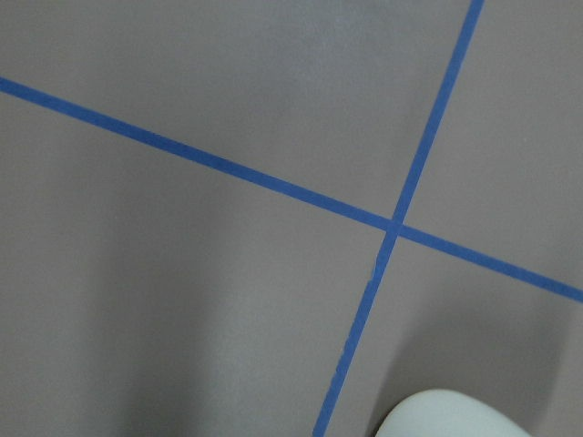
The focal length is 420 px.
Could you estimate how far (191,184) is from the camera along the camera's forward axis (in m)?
0.33

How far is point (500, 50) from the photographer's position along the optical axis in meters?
0.34

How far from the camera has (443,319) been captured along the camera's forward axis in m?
0.35

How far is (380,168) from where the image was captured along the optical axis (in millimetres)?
339

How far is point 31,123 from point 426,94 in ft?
1.00

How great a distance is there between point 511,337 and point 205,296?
0.847ft

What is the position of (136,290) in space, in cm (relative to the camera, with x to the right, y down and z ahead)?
(-12.2, 5.8, 32.9)

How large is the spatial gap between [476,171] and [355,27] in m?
0.15

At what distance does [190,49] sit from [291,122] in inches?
3.70

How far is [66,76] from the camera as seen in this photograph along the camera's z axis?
316 millimetres

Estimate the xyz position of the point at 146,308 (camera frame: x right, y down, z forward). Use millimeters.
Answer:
(-115, 72, 331)

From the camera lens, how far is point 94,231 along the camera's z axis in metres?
0.32

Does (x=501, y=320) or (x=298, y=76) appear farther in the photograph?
(x=501, y=320)

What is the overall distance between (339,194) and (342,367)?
14.2 centimetres

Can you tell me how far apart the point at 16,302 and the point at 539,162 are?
43.2cm

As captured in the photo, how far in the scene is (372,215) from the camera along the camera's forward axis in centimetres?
34.1

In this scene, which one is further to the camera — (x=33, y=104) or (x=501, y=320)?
(x=501, y=320)

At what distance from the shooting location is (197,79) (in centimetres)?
32.4

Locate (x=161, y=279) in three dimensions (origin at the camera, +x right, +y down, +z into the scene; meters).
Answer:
(-0.103, 0.049, 0.330)

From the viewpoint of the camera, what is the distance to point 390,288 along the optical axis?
0.35 meters
